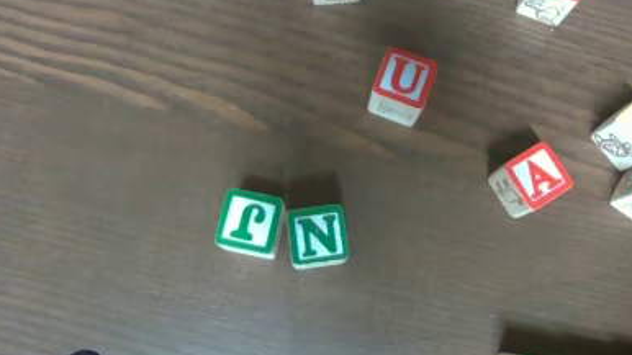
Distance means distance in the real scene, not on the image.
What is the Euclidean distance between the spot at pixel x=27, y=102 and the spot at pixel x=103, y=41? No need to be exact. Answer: 2 in
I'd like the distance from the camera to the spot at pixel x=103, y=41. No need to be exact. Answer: 13 in
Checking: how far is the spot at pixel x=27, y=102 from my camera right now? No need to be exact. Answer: 13 in
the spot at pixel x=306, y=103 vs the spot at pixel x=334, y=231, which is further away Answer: The spot at pixel x=306, y=103
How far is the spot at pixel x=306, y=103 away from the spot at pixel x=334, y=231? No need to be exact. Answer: 3 in
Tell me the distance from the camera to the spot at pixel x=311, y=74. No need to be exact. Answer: 13 in
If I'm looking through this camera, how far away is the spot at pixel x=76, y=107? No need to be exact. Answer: 13 in
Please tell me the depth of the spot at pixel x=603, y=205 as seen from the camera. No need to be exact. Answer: 12 in
